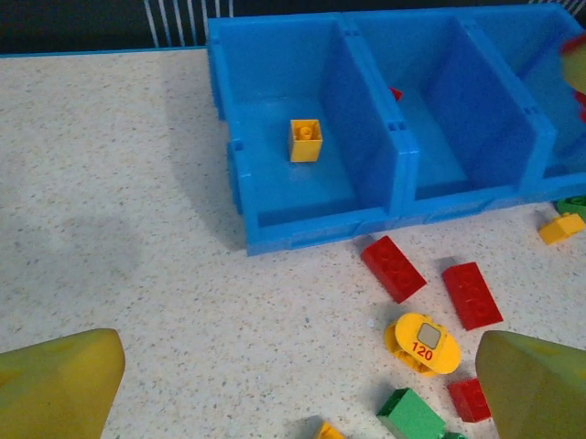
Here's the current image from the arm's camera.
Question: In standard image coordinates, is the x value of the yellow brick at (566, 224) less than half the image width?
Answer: no

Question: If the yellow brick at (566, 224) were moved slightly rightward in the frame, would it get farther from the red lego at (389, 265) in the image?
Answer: yes

